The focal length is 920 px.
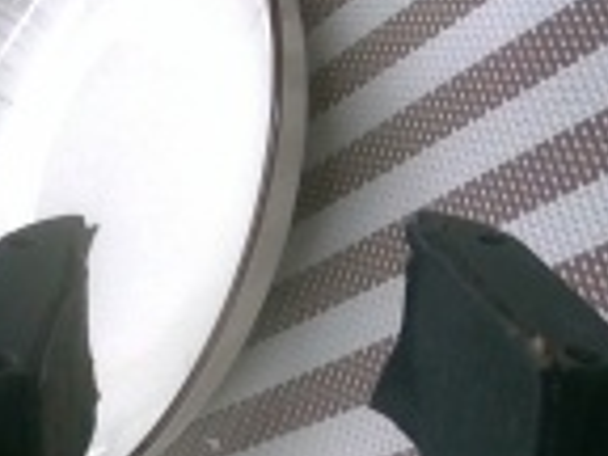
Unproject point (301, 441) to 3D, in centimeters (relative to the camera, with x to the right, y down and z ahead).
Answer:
(-0.1, 4.7, 20.5)

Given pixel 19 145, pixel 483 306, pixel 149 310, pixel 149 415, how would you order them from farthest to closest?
pixel 19 145, pixel 149 310, pixel 149 415, pixel 483 306

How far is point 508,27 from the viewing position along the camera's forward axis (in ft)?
0.622

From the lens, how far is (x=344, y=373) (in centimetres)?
20.1

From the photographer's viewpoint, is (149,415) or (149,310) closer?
(149,415)

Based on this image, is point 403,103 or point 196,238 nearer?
point 403,103

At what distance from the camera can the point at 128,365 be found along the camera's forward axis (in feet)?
0.818

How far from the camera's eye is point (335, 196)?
21.2cm

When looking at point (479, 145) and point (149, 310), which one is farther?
point (149, 310)

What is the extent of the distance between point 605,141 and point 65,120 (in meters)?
0.174

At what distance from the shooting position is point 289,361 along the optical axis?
212mm

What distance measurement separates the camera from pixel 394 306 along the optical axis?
0.641 feet

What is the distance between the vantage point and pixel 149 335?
0.248 m

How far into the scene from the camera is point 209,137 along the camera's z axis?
246 mm

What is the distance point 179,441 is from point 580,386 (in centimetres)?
17.3

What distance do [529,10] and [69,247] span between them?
0.123 metres

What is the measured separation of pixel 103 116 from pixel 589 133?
0.506 ft

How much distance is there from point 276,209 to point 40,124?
0.446ft

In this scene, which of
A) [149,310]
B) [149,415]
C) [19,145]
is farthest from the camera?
[19,145]

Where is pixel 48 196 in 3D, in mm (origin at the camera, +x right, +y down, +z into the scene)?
(-83, -10, 289)

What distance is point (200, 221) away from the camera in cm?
24.3

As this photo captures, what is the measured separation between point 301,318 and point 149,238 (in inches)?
2.54

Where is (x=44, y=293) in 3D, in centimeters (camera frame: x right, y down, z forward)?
(-2.4, 0.6, 8.4)
